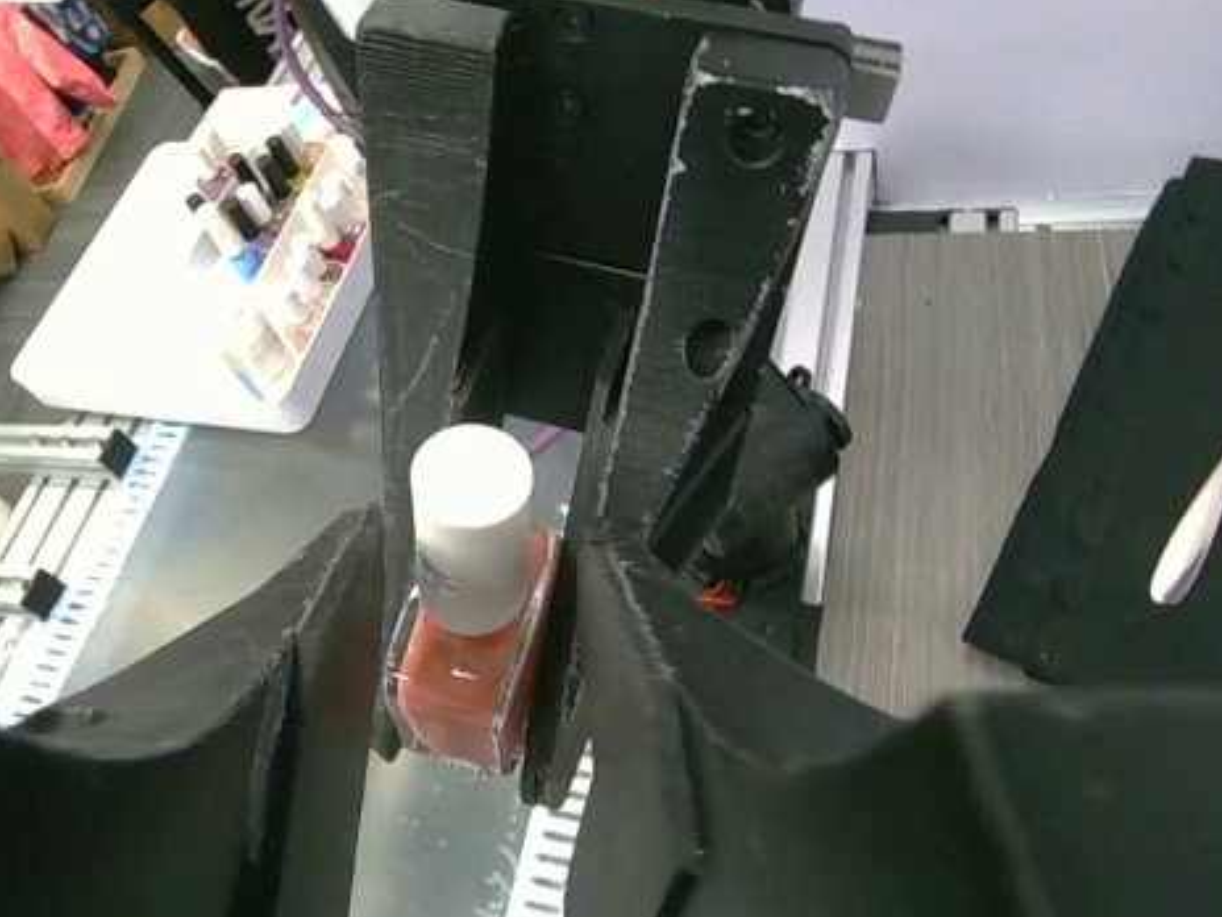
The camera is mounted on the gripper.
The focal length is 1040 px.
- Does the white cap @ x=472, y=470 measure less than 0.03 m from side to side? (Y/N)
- Y
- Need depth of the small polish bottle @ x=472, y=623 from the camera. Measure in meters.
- 0.144 m
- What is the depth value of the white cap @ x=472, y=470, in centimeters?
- 12.9 cm
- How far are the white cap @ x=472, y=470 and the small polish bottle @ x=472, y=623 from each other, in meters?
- 0.027 m
